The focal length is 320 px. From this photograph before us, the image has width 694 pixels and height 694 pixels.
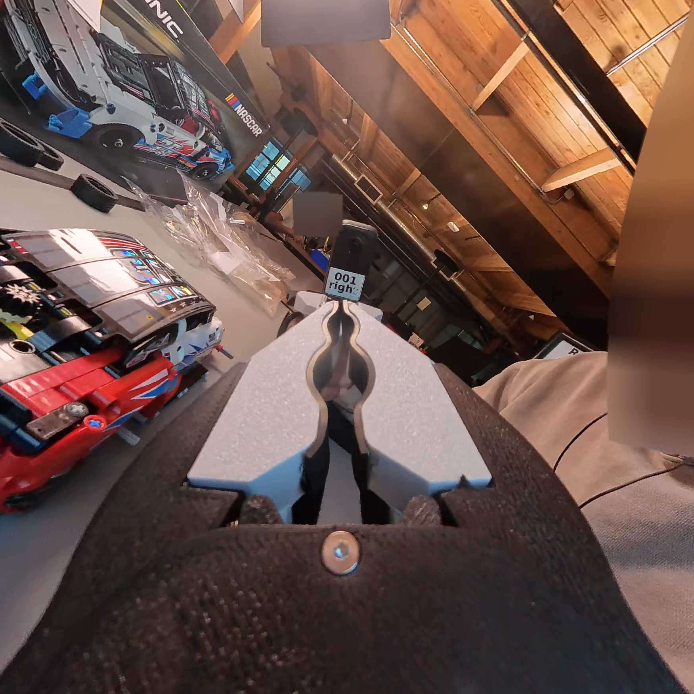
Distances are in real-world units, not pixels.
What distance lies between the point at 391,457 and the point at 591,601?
0.04 metres

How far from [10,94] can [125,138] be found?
0.412 feet

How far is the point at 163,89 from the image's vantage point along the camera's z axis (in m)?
0.46

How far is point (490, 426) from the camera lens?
78 mm

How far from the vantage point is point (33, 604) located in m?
0.11

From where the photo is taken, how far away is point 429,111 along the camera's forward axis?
3.58 m

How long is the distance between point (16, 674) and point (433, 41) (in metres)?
4.84

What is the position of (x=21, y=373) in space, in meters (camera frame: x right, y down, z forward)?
(-0.116, 0.009, 0.113)

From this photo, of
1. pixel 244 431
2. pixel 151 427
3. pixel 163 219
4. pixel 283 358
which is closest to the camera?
pixel 244 431

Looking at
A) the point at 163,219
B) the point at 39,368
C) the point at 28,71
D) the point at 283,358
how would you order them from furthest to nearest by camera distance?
the point at 163,219
the point at 28,71
the point at 39,368
the point at 283,358

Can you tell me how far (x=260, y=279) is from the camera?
1.994ft

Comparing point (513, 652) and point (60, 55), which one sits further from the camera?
point (60, 55)

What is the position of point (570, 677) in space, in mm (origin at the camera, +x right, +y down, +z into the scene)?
(27, 40, 41)

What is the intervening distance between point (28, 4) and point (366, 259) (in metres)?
0.46

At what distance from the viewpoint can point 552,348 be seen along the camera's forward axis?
84.6 cm

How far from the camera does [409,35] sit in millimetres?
3243

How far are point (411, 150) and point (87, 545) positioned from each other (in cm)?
443.8

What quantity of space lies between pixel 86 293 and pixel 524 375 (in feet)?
1.47

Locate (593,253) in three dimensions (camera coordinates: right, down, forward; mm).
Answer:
(3008, -1159, 3909)

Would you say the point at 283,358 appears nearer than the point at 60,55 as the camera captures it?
Yes

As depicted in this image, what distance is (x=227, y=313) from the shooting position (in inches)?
17.41

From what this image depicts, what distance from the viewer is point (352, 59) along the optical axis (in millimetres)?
3462

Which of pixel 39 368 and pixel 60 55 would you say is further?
pixel 60 55
